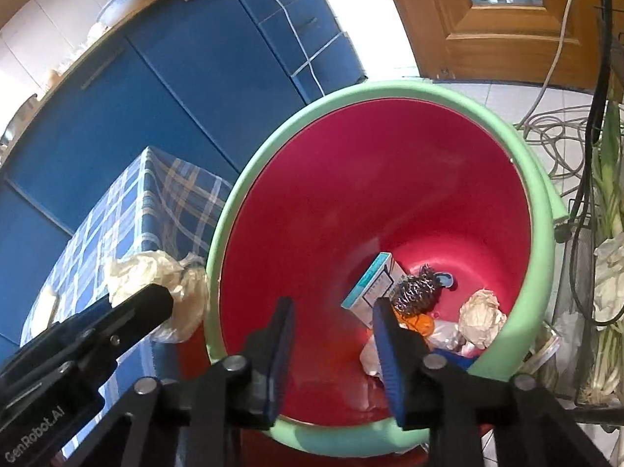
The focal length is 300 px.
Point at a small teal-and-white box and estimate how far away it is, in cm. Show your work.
Location: (386, 272)
Edge pixels: (356, 316), (396, 262)
Apparent size = √((396 − 356)² + (316 − 262)²) = 67 px
Actual size ≈ 8.7 cm
Distance = focal length × actual size ÷ apparent size = 300 × 8.7 ÷ 67 = 39.0 cm
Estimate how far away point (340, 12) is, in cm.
104.0
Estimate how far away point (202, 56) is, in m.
0.720
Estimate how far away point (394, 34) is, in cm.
104.4
